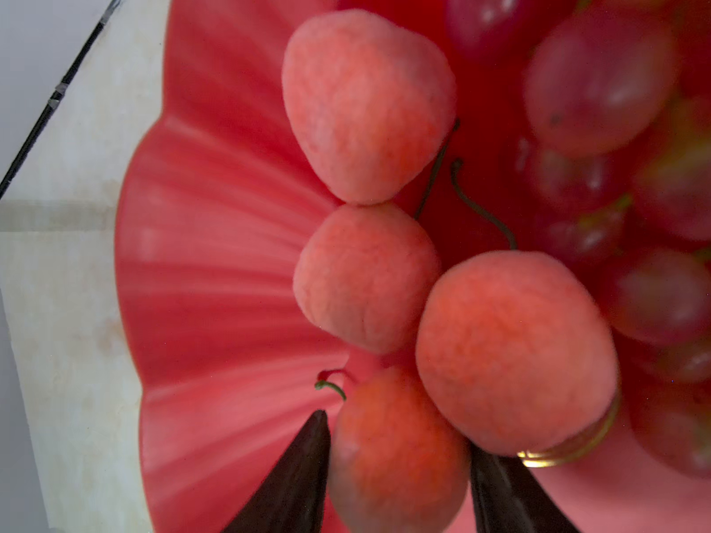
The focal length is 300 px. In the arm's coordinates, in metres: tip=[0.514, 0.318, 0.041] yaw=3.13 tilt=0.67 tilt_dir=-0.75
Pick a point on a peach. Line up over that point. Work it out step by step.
Peach: pixel (368, 80)
Going straight down, the gripper lands at: (394, 424)
Offset right in the image ≈ 0.013 m, after correcting for the viewing angle (in raw pixels, the point is left of the landing spot)
Offset up in the image ≈ 0.084 m
Image right, in the arm's axes = (cos(yaw), sin(yaw)) = (cos(3.13), sin(3.13)) = (-1.000, 0.012)
Image up, in the arm's axes = (-sin(yaw), cos(yaw)) = (-0.012, -1.000)
Move = offset right × image right + offset up × image up = 0.013 × (-1.000, 0.012) + 0.084 × (-0.012, -1.000) = (-0.014, -0.084) m
Goal = tip + move = (0.514, 0.318) + (-0.014, -0.084) = (0.500, 0.234) m
Distance to move = √((-0.014)² + (-0.084)²) = 0.085 m
Lined up to begin with (within 0.02 m)? 0.085 ≥ 0.02, so no
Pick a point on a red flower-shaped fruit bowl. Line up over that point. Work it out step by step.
Red flower-shaped fruit bowl: pixel (226, 200)
Going straight down, the gripper lands at: (394, 424)
Offset right in the image ≈ -0.054 m
Offset up in the image ≈ 0.067 m
Image right, in the arm's axes = (cos(yaw), sin(yaw)) = (cos(3.13), sin(3.13)) = (-1.000, 0.012)
Image up, in the arm's axes = (-sin(yaw), cos(yaw)) = (-0.012, -1.000)
Move = offset right × image right + offset up × image up = -0.054 × (-1.000, 0.012) + 0.067 × (-0.012, -1.000) = (0.053, -0.068) m
Goal = tip + move = (0.514, 0.318) + (0.053, -0.068) = (0.567, 0.250) m
Distance to move = √(0.053² + (-0.068)²) = 0.086 m
Lined up to begin with (within 0.02 m)? 0.086 ≥ 0.02, so no
